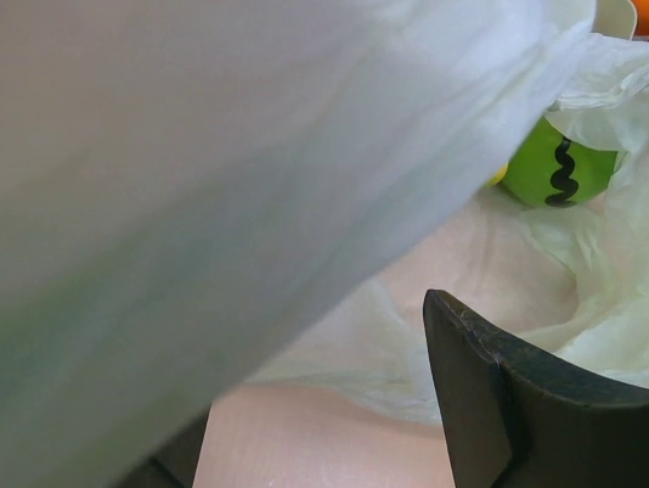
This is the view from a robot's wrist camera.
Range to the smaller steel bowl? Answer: I can't spot any smaller steel bowl.
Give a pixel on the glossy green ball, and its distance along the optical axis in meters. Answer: (x=559, y=168), 0.274 m
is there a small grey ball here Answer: No.
